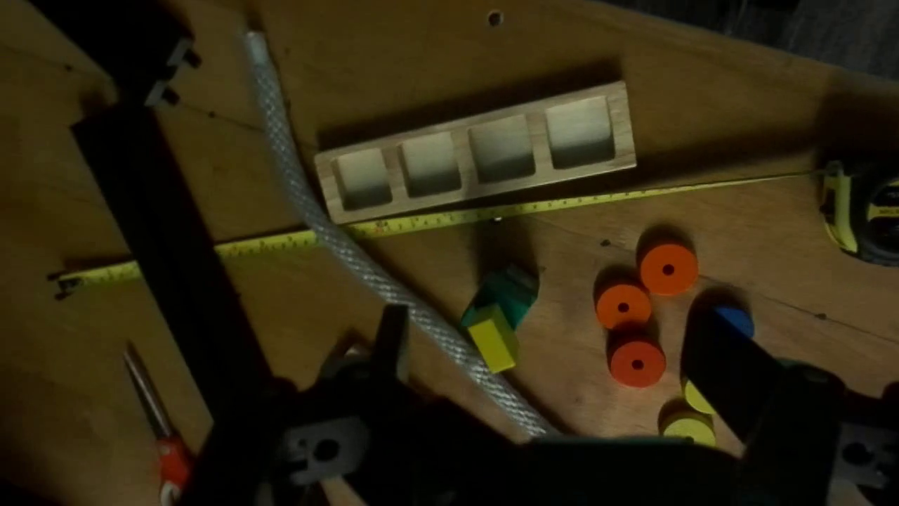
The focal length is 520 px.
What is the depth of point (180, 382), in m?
0.468
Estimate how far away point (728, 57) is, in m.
0.309
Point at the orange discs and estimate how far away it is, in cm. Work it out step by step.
Location: (652, 282)
Endpoints: (668, 242), (668, 295)
Span in the image = 295 - 242 = 53 px
Real span: about 3.6 cm
Depth = focal length * real span / span in the image = 520 * 3.6 / 53 = 35.3 cm
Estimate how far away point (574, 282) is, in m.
0.365
